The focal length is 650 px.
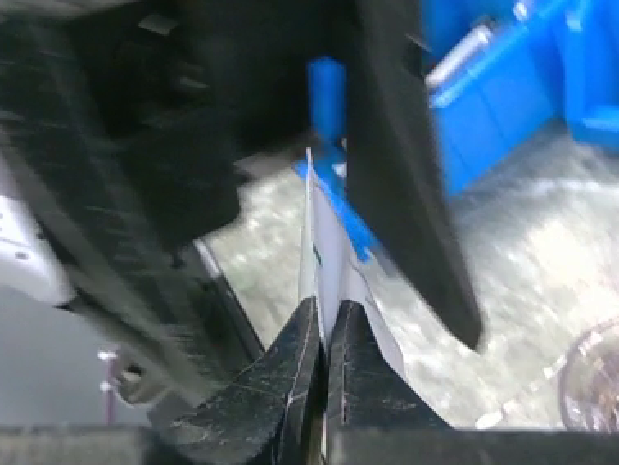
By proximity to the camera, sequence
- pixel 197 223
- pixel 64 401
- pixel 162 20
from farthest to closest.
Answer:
pixel 64 401
pixel 197 223
pixel 162 20

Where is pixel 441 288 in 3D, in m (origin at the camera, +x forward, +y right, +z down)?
(0.182, 0.038, 0.016)

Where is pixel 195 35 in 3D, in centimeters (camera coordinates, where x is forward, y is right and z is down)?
(15.6, -2.7, -4.7)

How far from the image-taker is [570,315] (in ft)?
1.429

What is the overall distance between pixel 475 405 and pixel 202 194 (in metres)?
0.322

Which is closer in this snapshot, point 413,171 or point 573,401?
point 413,171

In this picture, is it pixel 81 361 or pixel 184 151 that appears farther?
pixel 81 361

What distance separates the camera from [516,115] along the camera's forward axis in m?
0.477

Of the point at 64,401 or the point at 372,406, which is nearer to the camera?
the point at 372,406

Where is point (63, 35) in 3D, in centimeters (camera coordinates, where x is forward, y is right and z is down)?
(13.5, -5.0, -4.0)

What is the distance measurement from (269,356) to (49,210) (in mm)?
66

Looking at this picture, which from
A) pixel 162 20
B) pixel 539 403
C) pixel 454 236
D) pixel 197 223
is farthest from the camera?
pixel 539 403

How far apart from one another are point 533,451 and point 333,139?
0.588 ft

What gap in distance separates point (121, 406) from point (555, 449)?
636mm

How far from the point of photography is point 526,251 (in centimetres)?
47.2

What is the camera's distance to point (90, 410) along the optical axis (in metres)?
0.640

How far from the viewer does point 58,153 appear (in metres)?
0.140

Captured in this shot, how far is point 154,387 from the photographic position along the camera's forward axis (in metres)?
0.606

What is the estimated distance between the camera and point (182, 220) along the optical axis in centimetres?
19.7

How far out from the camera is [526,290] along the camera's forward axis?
460 millimetres

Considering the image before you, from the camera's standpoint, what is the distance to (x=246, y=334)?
58.1 cm

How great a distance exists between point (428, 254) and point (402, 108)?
4.1cm
